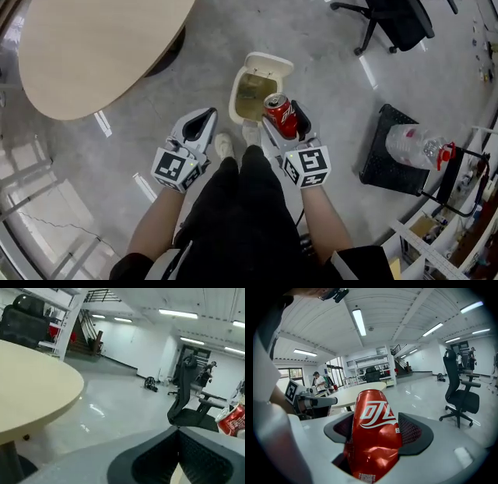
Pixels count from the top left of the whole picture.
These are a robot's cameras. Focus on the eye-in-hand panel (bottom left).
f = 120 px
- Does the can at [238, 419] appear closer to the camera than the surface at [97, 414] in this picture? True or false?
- true
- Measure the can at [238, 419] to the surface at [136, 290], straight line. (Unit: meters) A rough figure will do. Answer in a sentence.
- The vector from the can at [238, 419] to the surface at [136, 290] has a length of 4.2 meters.
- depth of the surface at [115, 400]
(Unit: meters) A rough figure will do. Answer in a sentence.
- The estimated depth of the surface at [115, 400] from the camera is 2.6 meters.
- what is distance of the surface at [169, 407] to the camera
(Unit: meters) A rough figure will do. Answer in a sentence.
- The surface at [169, 407] appears at a camera distance of 2.8 meters.
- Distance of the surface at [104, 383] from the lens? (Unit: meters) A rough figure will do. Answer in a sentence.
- In camera coordinates, the surface at [104, 383] has a depth of 3.5 meters.
